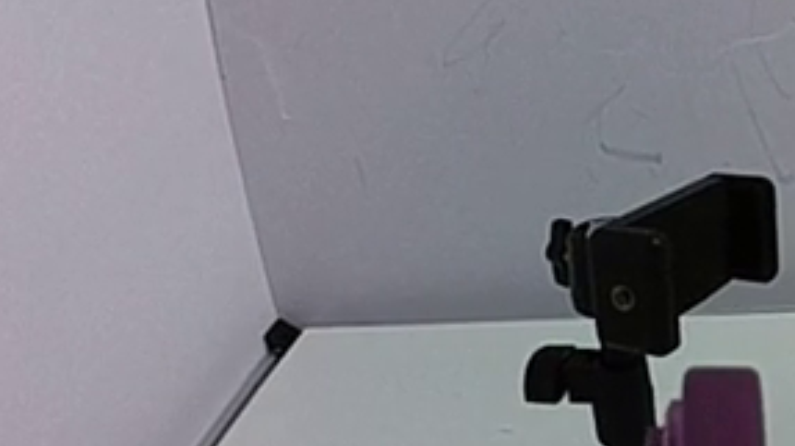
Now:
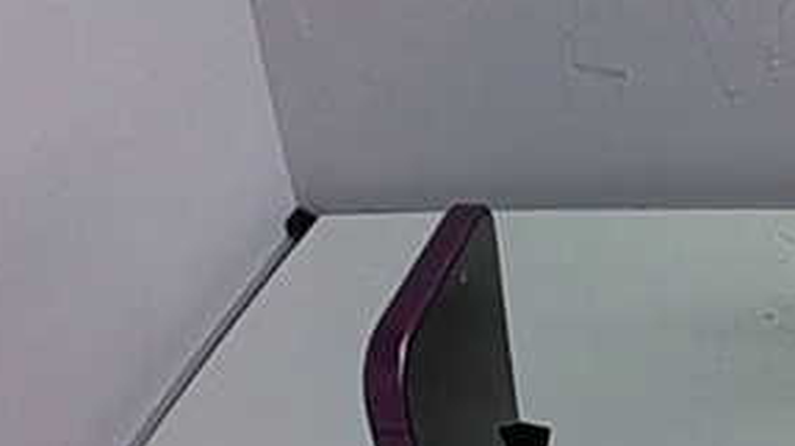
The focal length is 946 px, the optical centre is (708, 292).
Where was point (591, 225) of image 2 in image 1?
hidden
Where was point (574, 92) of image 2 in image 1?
[601, 181]
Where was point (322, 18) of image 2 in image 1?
[304, 96]
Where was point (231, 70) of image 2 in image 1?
[198, 157]
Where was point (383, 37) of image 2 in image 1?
[375, 118]
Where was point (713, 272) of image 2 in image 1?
[782, 389]
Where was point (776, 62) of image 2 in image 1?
out of view
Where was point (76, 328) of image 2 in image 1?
out of view
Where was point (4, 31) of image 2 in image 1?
out of view
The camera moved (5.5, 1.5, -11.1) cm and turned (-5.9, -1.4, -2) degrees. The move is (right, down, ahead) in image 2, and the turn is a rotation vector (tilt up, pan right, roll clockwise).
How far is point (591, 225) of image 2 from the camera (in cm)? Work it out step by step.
Same point in image 1: hidden, so can't triangulate
Depth by eye ≈ 76.2 cm
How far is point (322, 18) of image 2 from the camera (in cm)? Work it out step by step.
Same point in image 1: (304, 96)
Lens distortion: too large to triangulate
Depth by eye ≈ 74.0 cm
